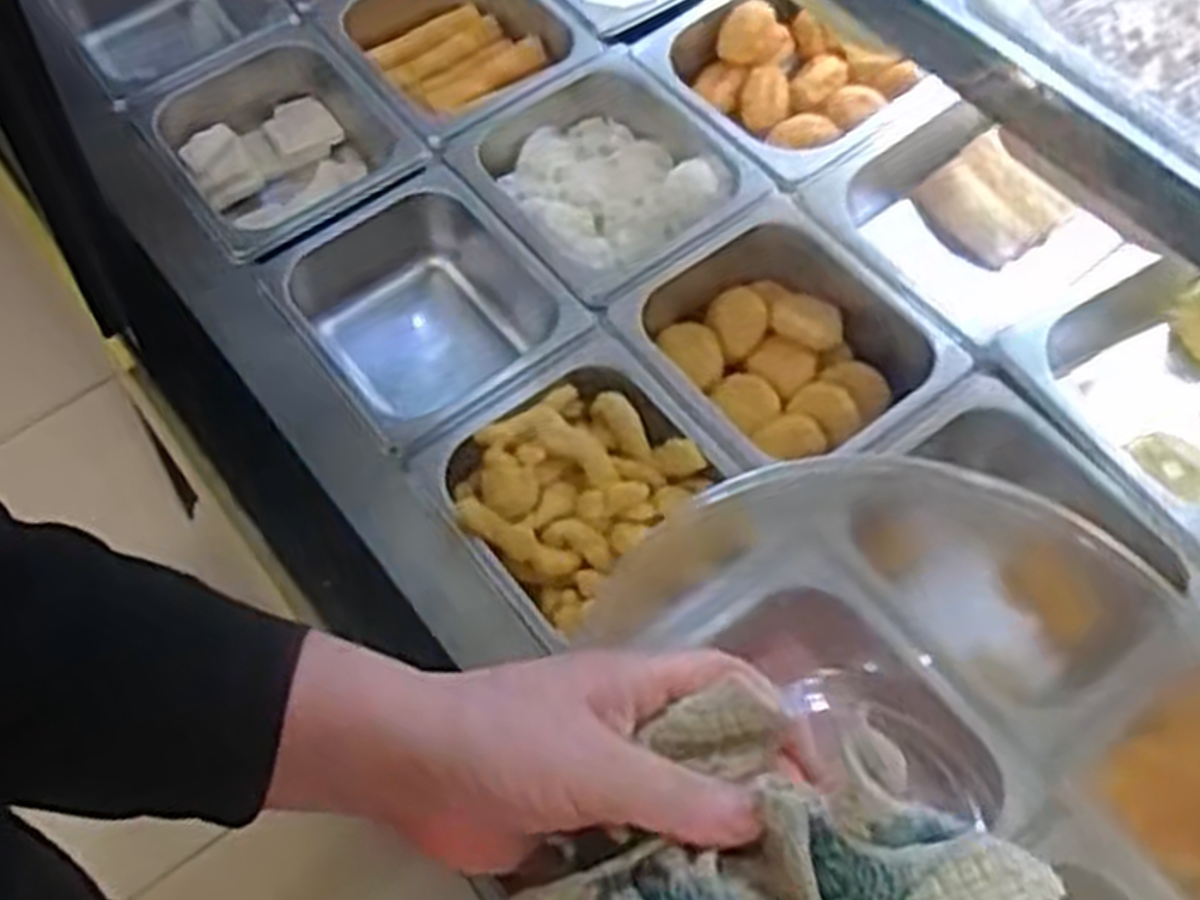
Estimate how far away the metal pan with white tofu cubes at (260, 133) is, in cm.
92.6
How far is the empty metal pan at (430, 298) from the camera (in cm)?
84.7
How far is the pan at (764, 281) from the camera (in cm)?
80.5
